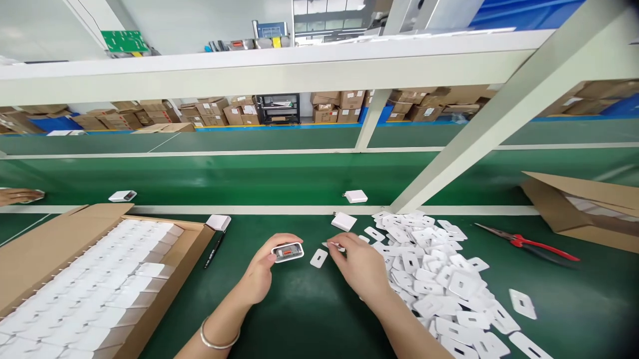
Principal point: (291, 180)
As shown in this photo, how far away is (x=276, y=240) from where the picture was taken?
0.909 ft

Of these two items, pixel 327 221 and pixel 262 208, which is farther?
pixel 262 208

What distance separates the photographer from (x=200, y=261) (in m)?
0.388

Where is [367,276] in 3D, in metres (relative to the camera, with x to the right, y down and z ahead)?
(0.120, 0.203, 0.252)

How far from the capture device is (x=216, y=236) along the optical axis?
44.3 centimetres

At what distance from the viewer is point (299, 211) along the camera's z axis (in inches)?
19.48

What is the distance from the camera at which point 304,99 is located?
109.60 inches

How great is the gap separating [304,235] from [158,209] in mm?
511

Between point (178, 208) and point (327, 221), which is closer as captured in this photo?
point (327, 221)

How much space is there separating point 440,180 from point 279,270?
0.441 m

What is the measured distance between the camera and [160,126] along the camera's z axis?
1.413m

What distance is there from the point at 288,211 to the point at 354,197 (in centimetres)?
22.0

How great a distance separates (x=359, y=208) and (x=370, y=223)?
0.061 meters

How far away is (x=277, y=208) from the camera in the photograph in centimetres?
52.2

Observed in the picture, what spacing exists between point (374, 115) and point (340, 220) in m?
0.549

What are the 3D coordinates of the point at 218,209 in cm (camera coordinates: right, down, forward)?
(-24.4, 12.7, 52.8)

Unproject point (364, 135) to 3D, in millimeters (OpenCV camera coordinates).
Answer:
(324, -265, 702)

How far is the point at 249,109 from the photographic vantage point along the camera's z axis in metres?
2.892

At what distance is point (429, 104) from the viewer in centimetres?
280.3

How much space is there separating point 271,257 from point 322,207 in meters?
0.287
